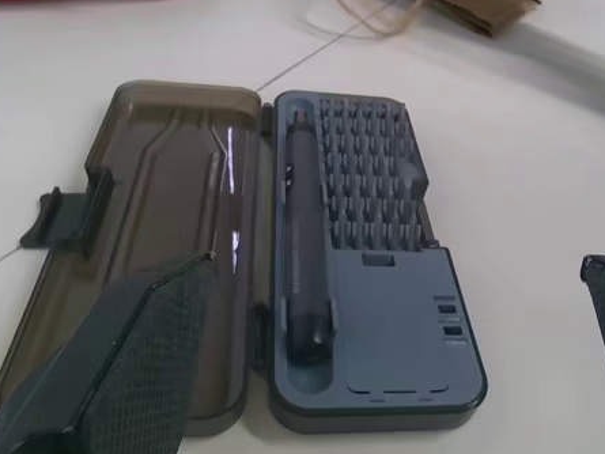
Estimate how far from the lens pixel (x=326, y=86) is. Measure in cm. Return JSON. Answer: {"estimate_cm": 35.2}
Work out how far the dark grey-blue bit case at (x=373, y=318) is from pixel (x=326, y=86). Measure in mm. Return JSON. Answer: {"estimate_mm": 196}
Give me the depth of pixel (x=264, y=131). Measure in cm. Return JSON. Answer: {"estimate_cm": 29.8}
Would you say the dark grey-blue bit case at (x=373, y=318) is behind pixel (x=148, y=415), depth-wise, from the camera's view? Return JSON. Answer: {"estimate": true}
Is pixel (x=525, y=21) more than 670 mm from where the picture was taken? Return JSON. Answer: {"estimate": false}
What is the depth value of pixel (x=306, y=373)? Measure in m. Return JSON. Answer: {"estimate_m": 0.186}
